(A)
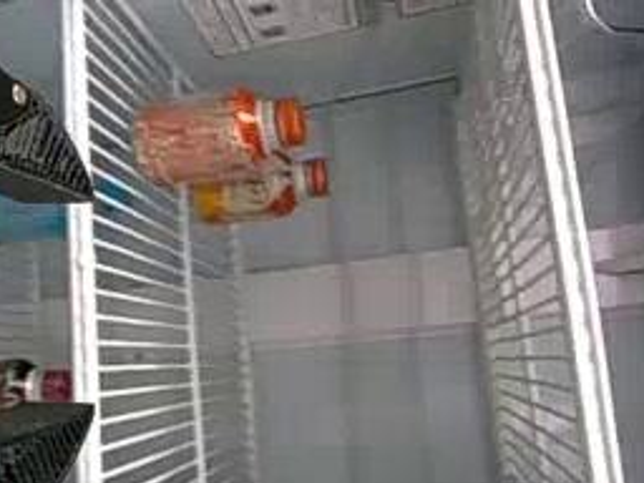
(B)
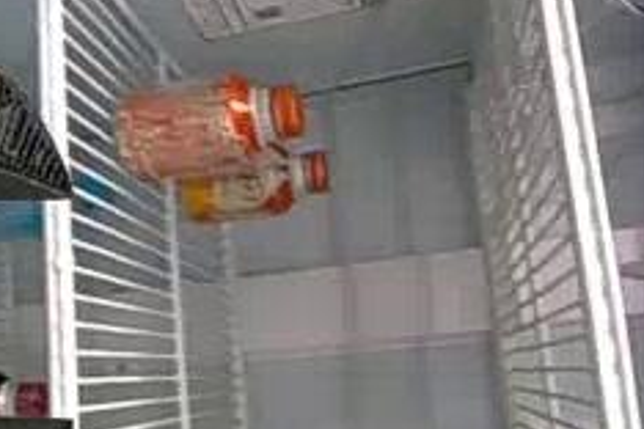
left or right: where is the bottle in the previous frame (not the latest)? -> left
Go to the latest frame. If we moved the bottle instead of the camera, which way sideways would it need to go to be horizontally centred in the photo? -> right
